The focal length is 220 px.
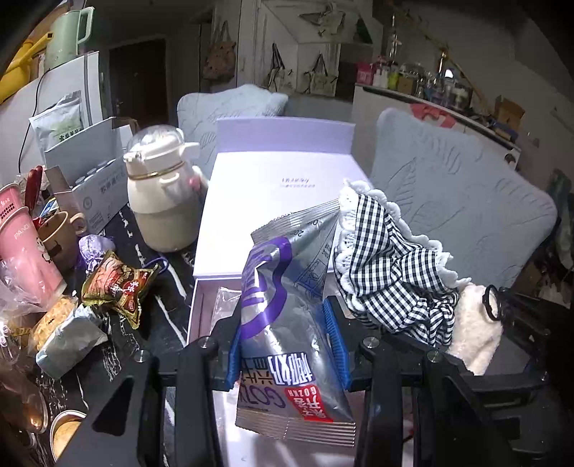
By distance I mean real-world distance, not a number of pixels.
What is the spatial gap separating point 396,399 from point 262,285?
2.59 inches

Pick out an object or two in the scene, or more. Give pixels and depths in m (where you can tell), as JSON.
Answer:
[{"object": "white plush toy", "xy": [474, 334]}, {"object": "cream jug", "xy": [161, 201], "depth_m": 0.219}, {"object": "black-and-white checked dress", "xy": [387, 259], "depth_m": 0.110}, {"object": "white box", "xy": [280, 180], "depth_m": 0.274}]

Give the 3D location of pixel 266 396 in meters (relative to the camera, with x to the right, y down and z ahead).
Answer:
(-0.008, 0.060, 0.071)

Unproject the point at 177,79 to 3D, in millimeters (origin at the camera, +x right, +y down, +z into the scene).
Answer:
(-1588, -2366, 2247)

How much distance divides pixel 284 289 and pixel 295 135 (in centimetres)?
29.1

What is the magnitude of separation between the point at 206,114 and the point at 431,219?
58.6 centimetres

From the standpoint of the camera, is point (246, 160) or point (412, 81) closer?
point (246, 160)

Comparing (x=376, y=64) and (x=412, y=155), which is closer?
(x=412, y=155)

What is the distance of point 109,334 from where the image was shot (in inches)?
6.86

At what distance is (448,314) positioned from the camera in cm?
9.3

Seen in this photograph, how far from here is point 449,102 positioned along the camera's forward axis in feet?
2.989

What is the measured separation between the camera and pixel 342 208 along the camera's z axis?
0.113 meters

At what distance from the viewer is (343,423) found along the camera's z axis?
0.196 ft

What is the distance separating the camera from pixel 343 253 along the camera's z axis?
0.113m

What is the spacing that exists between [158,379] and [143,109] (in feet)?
12.227

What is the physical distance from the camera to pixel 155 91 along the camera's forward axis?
2.294 meters

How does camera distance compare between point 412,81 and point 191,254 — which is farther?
point 412,81

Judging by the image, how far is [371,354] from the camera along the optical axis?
0.229 ft
